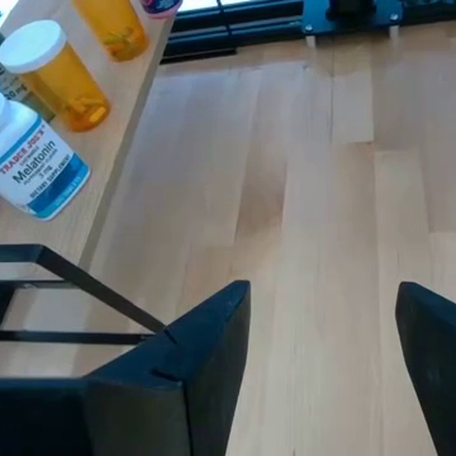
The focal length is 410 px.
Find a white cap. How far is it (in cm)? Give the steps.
Location: (29, 48)
Edge pixels: (0, 62), (62, 31)
Apparent span = sqrt((62 - 0)^2 + (62 - 31)^2) = 69 px
Actual span: about 4.4 cm
Distance from the camera = focal length * actual span / apparent span = 410 * 4.4 / 69 = 26.1 cm
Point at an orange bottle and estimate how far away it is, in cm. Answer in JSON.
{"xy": [131, 39], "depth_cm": 33.6}
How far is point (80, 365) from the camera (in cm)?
37.3
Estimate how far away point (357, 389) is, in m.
0.321
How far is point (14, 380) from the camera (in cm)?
3.6
